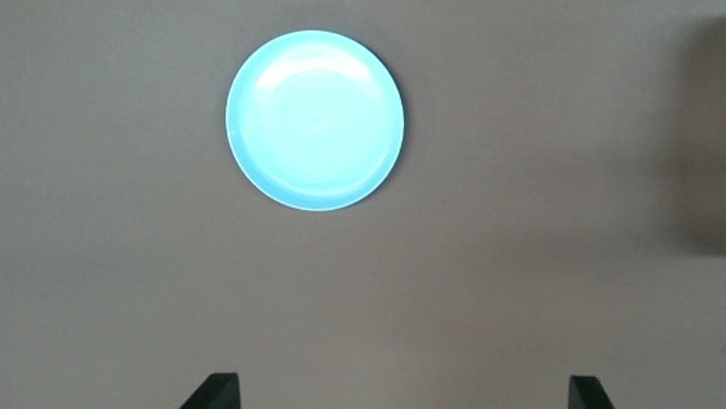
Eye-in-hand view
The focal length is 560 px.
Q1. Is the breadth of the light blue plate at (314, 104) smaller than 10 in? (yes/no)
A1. yes

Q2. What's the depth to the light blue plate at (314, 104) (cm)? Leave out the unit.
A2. 58.5

